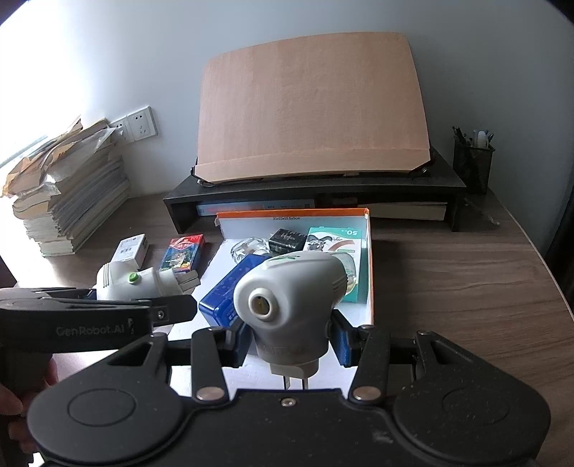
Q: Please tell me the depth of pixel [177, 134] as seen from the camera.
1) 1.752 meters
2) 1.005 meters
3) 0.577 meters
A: 3)
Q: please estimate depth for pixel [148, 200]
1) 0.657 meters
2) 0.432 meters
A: 1)
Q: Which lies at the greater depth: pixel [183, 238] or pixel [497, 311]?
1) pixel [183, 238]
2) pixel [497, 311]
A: 1)
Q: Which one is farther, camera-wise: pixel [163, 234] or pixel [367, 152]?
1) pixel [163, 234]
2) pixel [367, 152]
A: 1)
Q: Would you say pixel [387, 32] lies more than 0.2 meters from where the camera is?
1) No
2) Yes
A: 2)
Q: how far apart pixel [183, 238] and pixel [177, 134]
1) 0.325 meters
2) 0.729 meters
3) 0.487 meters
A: 1)
